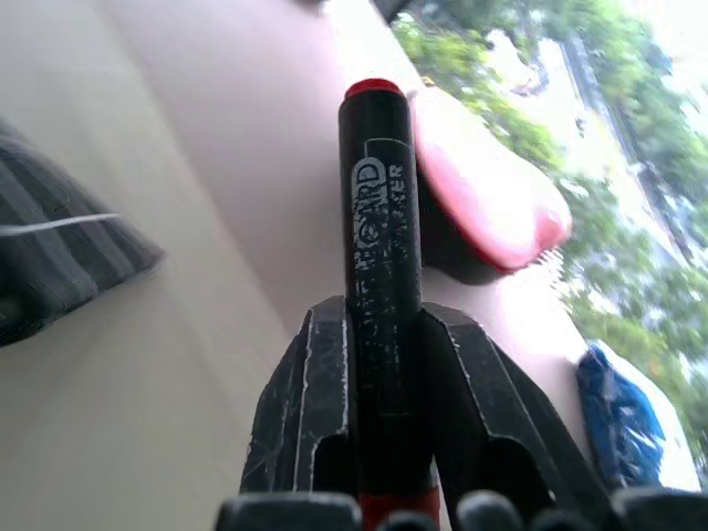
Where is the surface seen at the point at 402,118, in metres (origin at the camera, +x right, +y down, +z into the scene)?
(0.012, -0.033, 0.100)

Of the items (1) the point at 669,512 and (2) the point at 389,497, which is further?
(2) the point at 389,497

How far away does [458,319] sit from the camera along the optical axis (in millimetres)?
83

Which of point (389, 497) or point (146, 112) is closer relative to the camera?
point (389, 497)

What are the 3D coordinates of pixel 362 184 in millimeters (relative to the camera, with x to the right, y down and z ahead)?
(3, -18, 96)

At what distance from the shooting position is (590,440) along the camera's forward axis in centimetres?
41.0

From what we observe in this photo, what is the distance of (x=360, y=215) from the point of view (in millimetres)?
95

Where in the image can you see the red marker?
(381, 232)

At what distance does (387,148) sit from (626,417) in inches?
16.61

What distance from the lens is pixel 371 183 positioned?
0.095m

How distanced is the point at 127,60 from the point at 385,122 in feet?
0.732

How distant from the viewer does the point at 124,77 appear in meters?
0.244

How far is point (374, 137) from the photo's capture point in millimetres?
96

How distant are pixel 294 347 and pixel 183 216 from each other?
180 millimetres

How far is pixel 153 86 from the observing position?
25.4 centimetres

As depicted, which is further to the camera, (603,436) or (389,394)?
(603,436)

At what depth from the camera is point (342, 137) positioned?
101 mm
